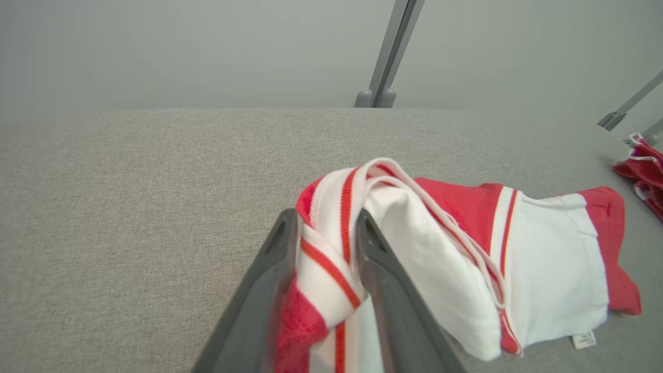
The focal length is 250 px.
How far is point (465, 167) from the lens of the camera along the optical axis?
0.312 m

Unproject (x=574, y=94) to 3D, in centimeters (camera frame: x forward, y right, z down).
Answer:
(80.8, 80.3, -35.0)

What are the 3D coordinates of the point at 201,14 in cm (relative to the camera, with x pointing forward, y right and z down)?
(43.7, -23.3, -32.9)

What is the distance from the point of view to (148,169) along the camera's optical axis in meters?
0.242

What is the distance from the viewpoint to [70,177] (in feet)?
0.742

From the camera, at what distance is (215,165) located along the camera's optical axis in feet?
0.844

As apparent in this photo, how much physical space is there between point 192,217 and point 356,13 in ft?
1.668

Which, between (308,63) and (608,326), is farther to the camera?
(308,63)

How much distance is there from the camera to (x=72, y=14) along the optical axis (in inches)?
15.04

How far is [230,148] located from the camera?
0.275 metres

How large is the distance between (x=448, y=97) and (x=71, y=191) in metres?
0.824

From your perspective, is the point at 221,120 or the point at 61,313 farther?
the point at 221,120

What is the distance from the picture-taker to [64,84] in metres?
0.460

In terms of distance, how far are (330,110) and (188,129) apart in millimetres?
183

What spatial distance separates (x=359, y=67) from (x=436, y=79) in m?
0.231

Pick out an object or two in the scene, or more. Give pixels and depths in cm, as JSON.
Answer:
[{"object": "garment", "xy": [518, 259], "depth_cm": 19.5}]

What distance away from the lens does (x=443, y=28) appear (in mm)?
569

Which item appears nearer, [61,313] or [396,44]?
[61,313]
